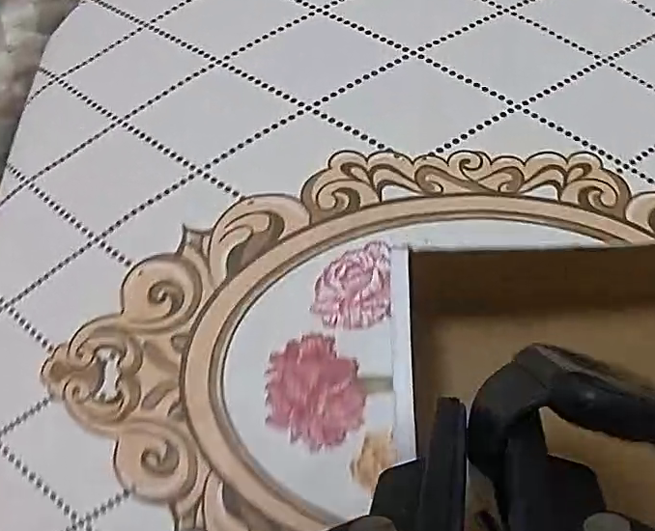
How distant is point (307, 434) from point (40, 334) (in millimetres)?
146

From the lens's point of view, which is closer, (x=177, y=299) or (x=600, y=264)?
(x=600, y=264)

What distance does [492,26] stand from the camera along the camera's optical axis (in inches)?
11.95

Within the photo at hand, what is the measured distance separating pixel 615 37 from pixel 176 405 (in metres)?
0.305

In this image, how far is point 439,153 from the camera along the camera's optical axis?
281mm

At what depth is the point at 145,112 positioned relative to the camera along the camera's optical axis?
1.016ft

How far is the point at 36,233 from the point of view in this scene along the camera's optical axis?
29.4cm

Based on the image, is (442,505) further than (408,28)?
No

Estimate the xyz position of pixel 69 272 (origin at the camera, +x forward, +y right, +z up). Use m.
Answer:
(0.284, -0.134, -0.004)

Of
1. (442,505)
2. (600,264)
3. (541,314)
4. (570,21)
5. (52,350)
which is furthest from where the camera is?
(570,21)

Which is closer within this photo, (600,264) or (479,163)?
(600,264)

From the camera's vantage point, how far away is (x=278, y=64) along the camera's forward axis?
1.014 ft

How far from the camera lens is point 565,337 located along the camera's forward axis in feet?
0.797

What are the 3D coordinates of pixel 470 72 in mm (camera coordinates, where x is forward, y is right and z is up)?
(295, 73, 102)

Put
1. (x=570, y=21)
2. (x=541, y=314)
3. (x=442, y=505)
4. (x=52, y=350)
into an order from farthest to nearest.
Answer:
1. (x=570, y=21)
2. (x=52, y=350)
3. (x=541, y=314)
4. (x=442, y=505)

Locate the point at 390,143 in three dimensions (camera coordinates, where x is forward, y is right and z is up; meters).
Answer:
(0.286, 0.030, 0.060)

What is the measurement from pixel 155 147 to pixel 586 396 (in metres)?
0.257

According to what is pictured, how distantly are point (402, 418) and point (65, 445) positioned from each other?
0.176m

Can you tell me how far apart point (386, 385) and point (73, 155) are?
209 millimetres

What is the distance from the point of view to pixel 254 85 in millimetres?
306

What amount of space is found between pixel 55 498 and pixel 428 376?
0.189 metres

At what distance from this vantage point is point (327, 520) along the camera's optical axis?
234mm

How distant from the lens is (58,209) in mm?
297
